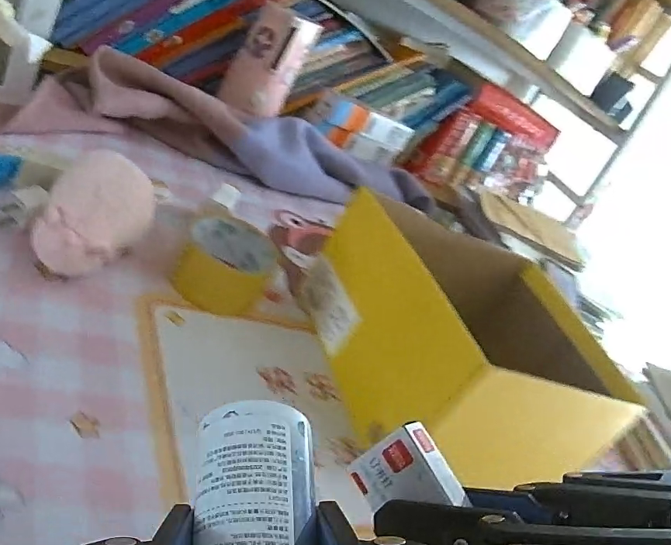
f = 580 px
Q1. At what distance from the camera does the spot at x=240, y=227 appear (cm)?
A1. Roughly 50.0 cm.

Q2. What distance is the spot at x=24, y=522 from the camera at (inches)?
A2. The spot at x=24, y=522 sits about 8.8 in away.

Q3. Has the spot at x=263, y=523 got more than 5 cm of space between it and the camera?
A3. Yes

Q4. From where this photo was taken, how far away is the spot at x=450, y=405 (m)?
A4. Depth: 0.349 m.

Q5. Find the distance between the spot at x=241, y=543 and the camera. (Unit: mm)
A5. Around 116 mm.

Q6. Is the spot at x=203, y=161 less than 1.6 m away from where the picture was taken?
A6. Yes

